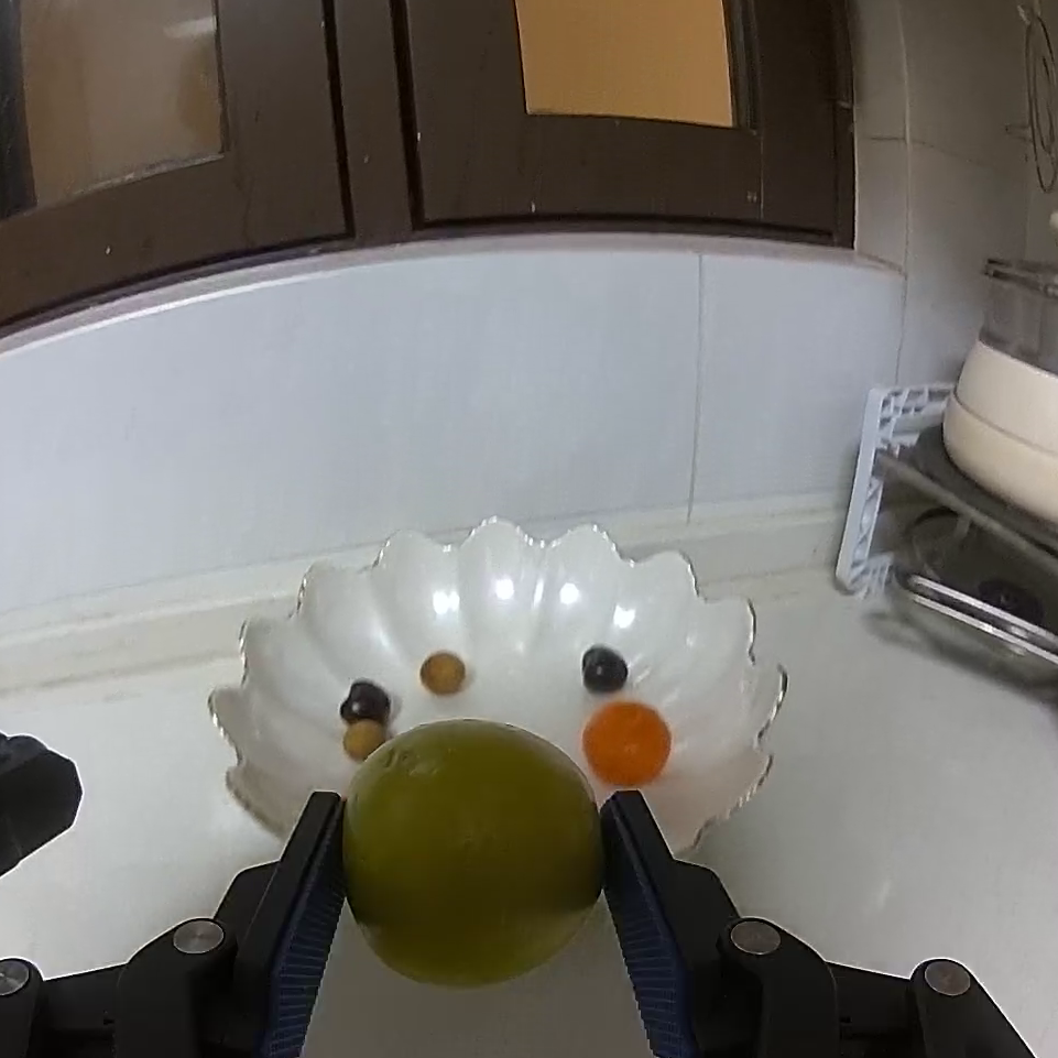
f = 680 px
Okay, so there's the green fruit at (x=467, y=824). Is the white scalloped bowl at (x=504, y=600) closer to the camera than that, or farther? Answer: farther
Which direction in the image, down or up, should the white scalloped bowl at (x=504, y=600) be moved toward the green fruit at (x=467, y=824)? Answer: down
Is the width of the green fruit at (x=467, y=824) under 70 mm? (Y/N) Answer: Y
